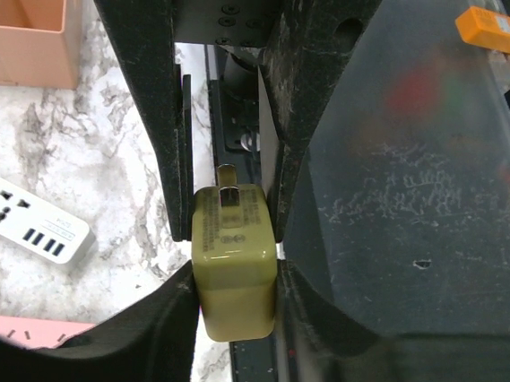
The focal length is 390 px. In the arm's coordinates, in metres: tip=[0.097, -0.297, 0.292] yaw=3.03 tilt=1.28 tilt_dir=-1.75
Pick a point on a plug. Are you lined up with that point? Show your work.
Plug: pixel (234, 260)
Where the gripper would land if lowered vertically: (238, 268)
Offset right in the picture: about -0.006 m
Offset up in the picture: about -0.006 m (measured parallel to the ground, though from here the point appears above the landing spot)
Picture right, in the arm's axes = (cos(yaw), sin(yaw)) = (cos(3.03), sin(3.03)) = (-0.994, 0.111)
Picture up, in the arm's axes = (-sin(yaw), cos(yaw)) = (-0.111, -0.994)
Move = offset right * picture right + offset up * picture up = -0.006 * (-0.994, 0.111) + (-0.006) * (-0.111, -0.994) = (0.007, 0.005) m
New position = tip + move = (0.097, -0.297) + (0.007, 0.005) = (0.104, -0.292) m
Length of the move = sqrt(0.007^2 + 0.005^2) = 0.009 m
Lined up (within 0.02 m)? 0.009 < 0.02, so yes
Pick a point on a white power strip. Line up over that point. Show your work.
White power strip: pixel (3, 208)
Where the gripper would land if lowered vertically: (238, 268)
Offset right in the picture: about -0.185 m
Offset up in the picture: about 0.114 m
Picture right, in the arm's axes = (cos(yaw), sin(yaw)) = (cos(3.03), sin(3.03)) = (-0.994, 0.111)
Picture up, in the arm's axes = (-sin(yaw), cos(yaw)) = (-0.111, -0.994)
Move = offset right * picture right + offset up * picture up = -0.185 * (-0.994, 0.111) + 0.114 * (-0.111, -0.994) = (0.171, -0.134) m
New position = tip + move = (0.097, -0.297) + (0.171, -0.134) = (0.268, -0.431) m
Length of the move = sqrt(0.171^2 + (-0.134)^2) = 0.217 m
Lined up to begin with (within 0.02 m)? 0.217 >= 0.02, so no
